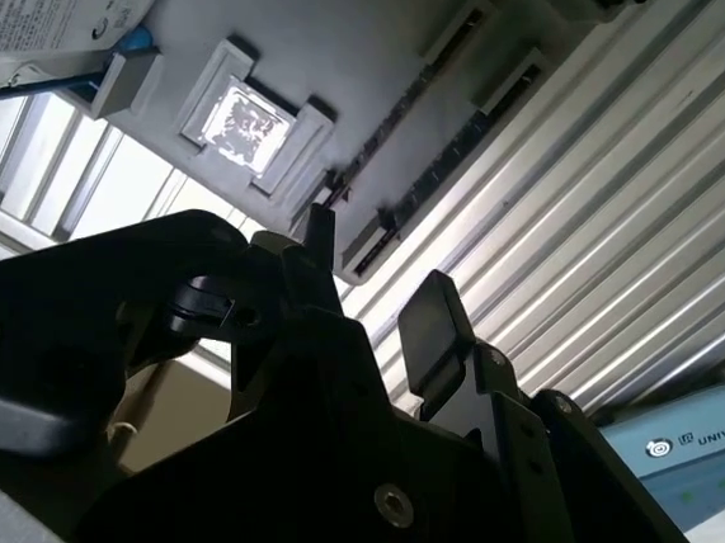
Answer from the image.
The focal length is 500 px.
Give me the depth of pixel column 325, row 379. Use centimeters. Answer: 7.9
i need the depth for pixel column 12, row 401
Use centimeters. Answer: 5.8
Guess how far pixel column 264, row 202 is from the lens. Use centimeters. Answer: 27.6
